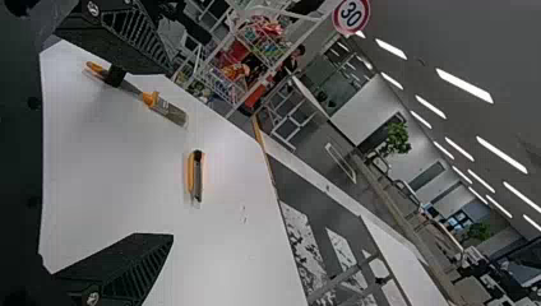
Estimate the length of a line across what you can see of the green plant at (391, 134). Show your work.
True size ≈ 76.1 cm
Edge pixels: (389, 123), (395, 152)
Size in the image = sqrt((395 - 389)^2 + (152 - 123)^2) = 30 px
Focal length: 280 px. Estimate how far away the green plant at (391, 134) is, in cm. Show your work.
Depth = focal length * true size / size in the image = 280 * 76.1 / 30 = 710.3 cm
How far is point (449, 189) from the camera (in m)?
7.39
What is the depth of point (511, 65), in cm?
327.5
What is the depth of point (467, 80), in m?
4.38
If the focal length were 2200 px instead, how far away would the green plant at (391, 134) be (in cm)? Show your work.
Depth = focal length * true size / size in the image = 2200 * 76.1 / 30 = 5580.7 cm
